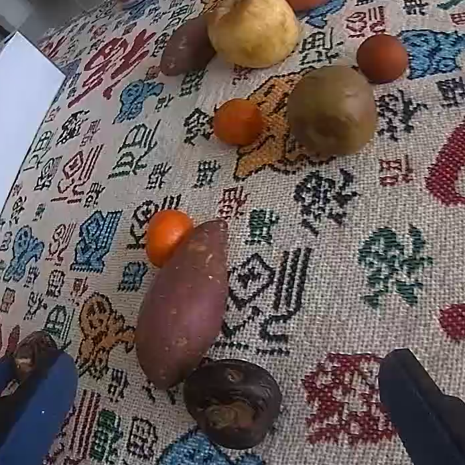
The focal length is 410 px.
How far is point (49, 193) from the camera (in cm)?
36.3
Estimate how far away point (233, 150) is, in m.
0.262
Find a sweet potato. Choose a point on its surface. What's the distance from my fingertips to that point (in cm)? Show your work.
Where the fingertips would meet: pixel (229, 353), depth ≈ 12.9 cm
Sweet potato: pixel (179, 318), depth ≈ 18.1 cm
Ahead = object depth − fingertip depth = 18.1 − 12.9 = 5.2 cm
Right of the fingertips ≈ -2.1 cm
Down from the fingertips ≈ -0.1 cm
Straight-line distance = √(ahead² + right² + down²) = √(5.2² + (-2.1)² + (-0.1)²) = 5.6 cm
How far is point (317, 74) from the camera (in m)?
0.192
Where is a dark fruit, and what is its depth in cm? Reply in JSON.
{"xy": [232, 397], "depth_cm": 15.9}
